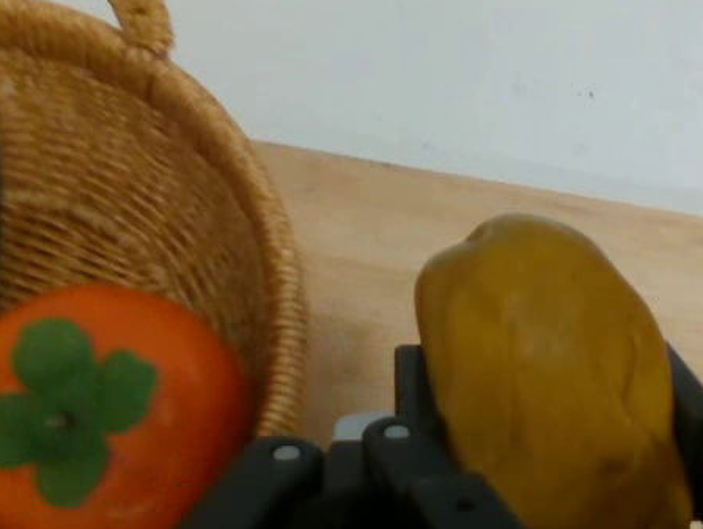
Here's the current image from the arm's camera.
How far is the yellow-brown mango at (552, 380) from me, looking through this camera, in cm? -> 15.7 cm
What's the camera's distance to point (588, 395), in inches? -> 6.1 in
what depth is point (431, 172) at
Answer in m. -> 0.381 m
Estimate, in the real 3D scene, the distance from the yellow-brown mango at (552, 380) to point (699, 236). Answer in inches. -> 9.2 in
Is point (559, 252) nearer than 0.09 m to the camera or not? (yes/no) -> no
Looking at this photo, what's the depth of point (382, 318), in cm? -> 35.7 cm
